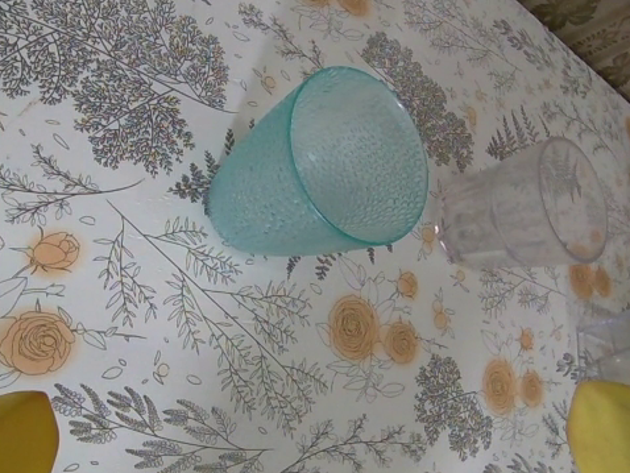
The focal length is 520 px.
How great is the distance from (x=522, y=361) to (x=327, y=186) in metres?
0.243

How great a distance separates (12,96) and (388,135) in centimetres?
17.3

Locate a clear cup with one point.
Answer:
(527, 204)

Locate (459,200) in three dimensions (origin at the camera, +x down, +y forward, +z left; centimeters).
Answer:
(-2.5, 36.6, -10.2)

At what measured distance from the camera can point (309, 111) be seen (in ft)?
0.816

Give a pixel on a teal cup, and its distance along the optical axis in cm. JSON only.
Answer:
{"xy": [316, 165], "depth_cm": 28.0}

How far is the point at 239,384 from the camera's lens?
0.871 ft

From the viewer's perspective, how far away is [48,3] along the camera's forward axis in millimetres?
242

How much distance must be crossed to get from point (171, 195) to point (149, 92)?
0.056 m

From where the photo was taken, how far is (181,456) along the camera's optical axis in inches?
9.49

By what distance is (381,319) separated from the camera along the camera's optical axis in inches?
13.12

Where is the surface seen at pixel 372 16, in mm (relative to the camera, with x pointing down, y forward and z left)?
(-167, 387, -43)

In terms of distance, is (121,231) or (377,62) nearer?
(121,231)

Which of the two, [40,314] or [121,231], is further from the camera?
[121,231]

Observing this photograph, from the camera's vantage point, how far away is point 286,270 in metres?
0.297

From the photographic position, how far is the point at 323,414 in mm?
293

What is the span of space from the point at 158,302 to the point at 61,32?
0.140 meters

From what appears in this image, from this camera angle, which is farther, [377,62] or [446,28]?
[446,28]

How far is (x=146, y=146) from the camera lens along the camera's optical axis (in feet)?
0.850
